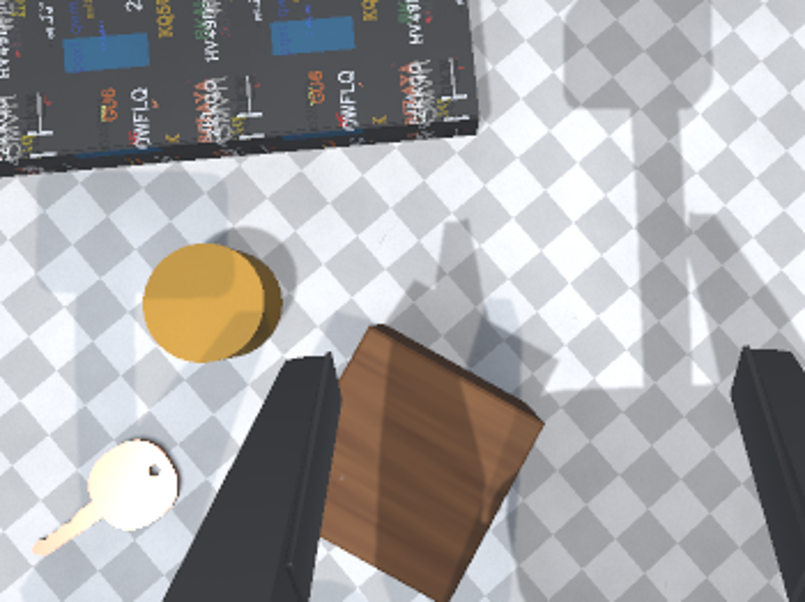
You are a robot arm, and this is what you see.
Input: Still short of the key at (x=123, y=492) after the jaws advance 10 cm straight ahead?
Output: no
Input: Before grasping the cylinder at (x=212, y=304), does the gripper need to go left?
Output: yes
Input: By how much, and which way, is the block at (x=419, y=460) off to the side of the gripper in cm?
Output: left by 2.6 cm
Input: Is the key at (x=123, y=492) sitting left or right of the fingertips?
Output: left
Input: Does the spot at (x=116, y=348) lie left or right of the jaws?
Output: left
Input: Along the gripper's axis, how far is the cylinder at (x=212, y=304) ahead of the jaws in cm?
Output: 8.0 cm
Input: how far do the fingers have to go forward to get to the block at (x=419, y=460)
Use cm.
Output: 3.3 cm
